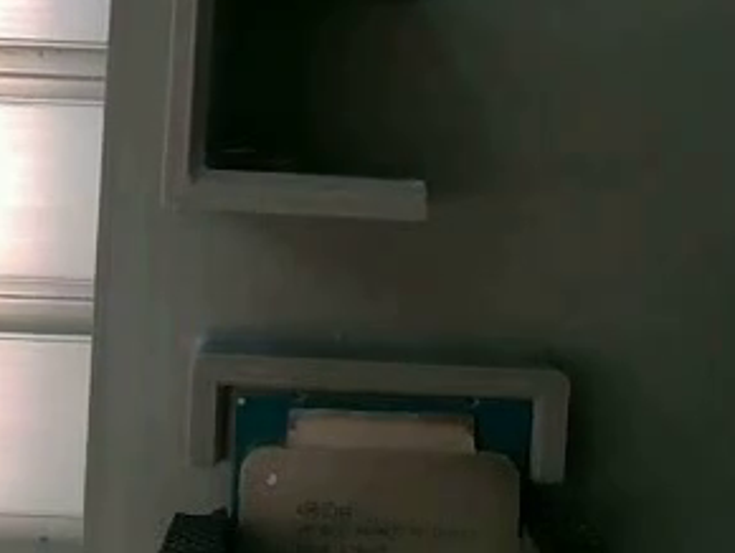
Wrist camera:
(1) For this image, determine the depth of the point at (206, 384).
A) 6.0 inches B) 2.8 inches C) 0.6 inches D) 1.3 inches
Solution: A)
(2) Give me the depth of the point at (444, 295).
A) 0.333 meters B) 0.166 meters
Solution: B)
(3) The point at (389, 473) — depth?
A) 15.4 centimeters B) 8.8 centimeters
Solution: A)
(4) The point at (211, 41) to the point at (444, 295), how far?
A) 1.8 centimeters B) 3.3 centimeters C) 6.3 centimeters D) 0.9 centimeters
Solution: C)
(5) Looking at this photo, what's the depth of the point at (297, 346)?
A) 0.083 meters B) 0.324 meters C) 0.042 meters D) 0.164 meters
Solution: D)
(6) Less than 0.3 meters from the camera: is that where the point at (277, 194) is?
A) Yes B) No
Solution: A)
